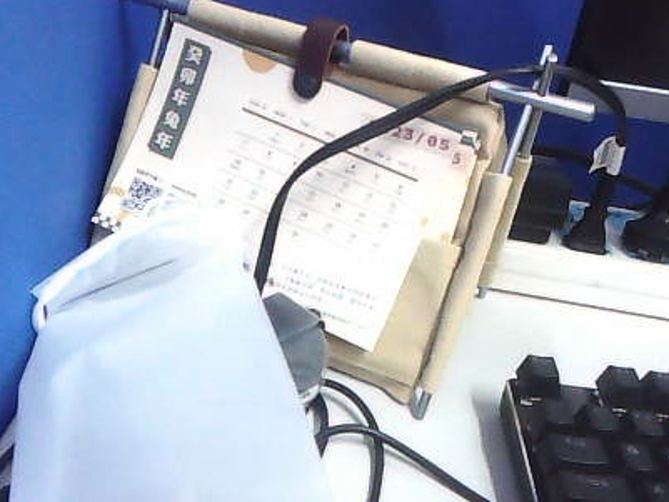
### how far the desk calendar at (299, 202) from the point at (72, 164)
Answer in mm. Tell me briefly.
107 millimetres or so.

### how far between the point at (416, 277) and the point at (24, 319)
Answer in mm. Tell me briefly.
~174 millimetres

